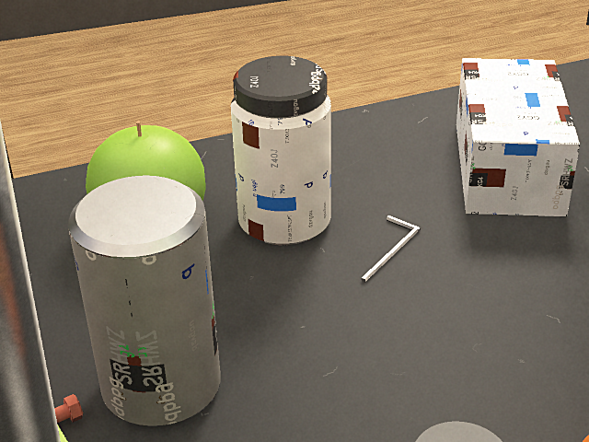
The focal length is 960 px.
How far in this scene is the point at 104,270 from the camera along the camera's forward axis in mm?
445

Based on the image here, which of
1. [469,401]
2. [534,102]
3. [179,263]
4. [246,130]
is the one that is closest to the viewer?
[179,263]

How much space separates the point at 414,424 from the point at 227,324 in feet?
0.433

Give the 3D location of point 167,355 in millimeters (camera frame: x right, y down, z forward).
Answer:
(-63, 67, 478)

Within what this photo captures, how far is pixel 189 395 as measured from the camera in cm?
50.0

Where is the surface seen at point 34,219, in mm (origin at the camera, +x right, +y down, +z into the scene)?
(-181, -1, 667)

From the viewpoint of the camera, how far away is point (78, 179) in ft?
2.320

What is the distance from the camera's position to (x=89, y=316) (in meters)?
0.477

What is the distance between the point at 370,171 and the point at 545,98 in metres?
0.135

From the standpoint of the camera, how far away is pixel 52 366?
54.9 cm

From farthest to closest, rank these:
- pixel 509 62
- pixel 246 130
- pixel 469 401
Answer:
1. pixel 509 62
2. pixel 246 130
3. pixel 469 401

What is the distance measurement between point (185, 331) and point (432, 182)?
0.917 feet

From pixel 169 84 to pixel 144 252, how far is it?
230.1 cm

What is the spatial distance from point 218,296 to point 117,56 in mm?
2352

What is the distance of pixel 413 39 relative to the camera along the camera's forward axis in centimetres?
289.0

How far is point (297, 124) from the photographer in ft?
1.900

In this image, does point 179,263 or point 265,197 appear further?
point 265,197

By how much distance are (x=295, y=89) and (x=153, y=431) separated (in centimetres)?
21.6

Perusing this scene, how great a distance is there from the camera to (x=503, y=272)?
23.99 inches

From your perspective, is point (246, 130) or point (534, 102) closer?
point (246, 130)

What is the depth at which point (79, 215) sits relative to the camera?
1.505ft

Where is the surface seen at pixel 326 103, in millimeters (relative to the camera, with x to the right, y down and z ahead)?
(20, -73, 597)

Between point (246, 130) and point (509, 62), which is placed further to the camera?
point (509, 62)
